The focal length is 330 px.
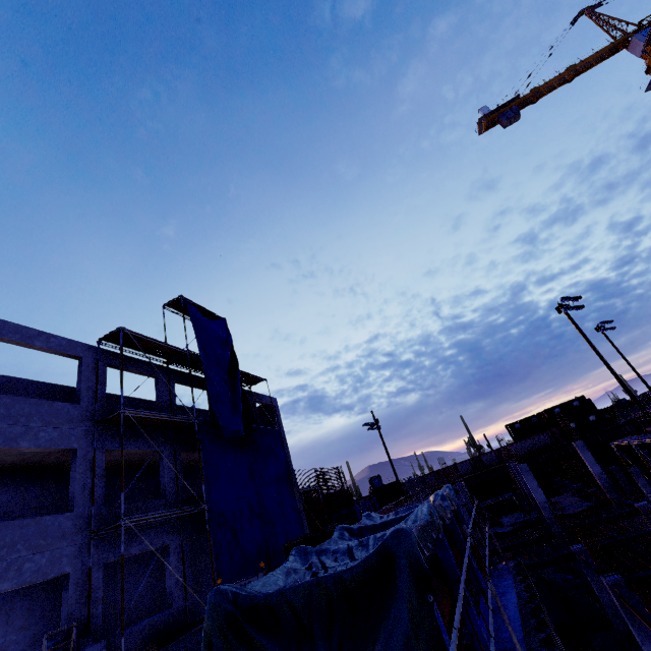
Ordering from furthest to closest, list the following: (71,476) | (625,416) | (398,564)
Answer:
(625,416) > (71,476) > (398,564)

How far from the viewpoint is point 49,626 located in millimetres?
12539

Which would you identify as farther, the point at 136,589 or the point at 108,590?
the point at 136,589

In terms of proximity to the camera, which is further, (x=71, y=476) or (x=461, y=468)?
(x=461, y=468)

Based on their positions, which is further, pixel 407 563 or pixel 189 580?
pixel 189 580

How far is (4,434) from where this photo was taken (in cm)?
1072

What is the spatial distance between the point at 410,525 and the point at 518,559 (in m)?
5.07

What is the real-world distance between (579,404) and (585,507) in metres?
33.1

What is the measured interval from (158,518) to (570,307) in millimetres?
32743

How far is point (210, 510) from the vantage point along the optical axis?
14547mm

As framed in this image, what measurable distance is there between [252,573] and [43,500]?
973 cm

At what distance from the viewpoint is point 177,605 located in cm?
1316

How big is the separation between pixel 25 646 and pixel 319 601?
16.5 metres

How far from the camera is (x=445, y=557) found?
14.2 feet

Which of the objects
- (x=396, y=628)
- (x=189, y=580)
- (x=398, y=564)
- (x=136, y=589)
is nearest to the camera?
(x=396, y=628)

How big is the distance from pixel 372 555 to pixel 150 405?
72.5ft

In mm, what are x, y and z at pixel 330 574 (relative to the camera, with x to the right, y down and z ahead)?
(45, 2434, 3186)

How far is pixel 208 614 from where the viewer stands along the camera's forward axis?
11.2ft

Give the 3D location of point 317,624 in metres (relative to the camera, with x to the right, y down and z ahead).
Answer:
(-0.07, 2.80, 3.05)

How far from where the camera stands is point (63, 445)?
12.1 m

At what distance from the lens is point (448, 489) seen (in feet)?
24.6

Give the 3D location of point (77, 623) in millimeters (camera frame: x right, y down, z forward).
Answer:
(-7776, 9341, 10219)

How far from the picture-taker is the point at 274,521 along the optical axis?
59.4 feet
